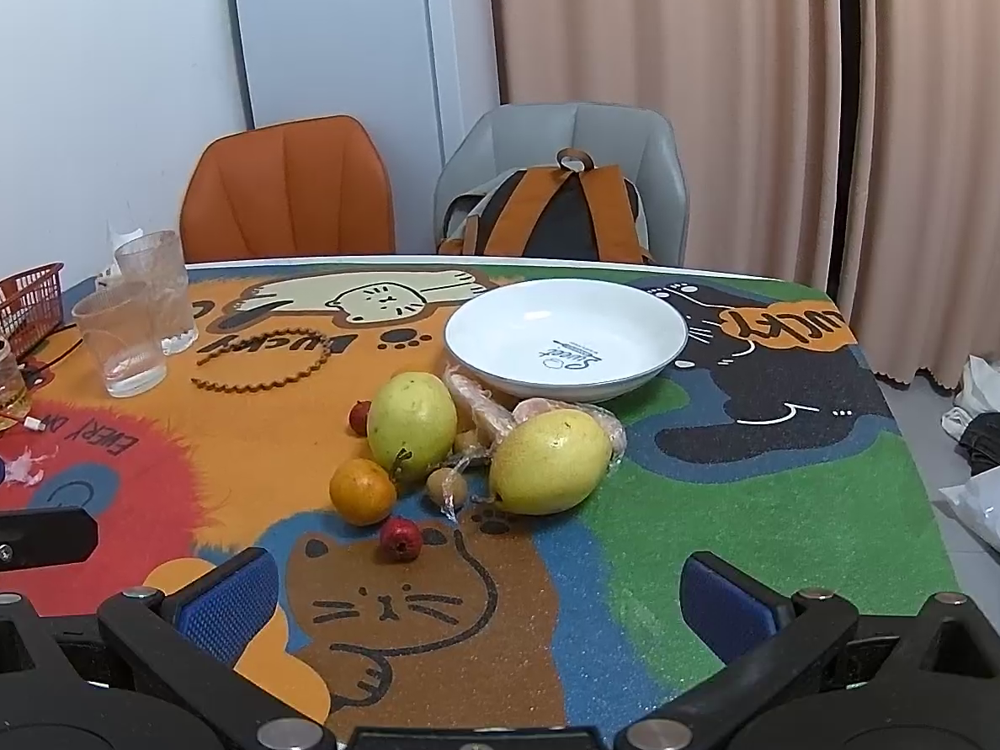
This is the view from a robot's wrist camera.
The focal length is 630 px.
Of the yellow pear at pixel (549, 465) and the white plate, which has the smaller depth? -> The yellow pear.
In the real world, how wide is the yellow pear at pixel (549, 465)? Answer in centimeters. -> 7.7 centimetres.
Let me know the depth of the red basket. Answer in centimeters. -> 78.4 centimetres.
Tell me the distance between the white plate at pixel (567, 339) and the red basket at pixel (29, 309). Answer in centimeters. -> 80.4 centimetres.
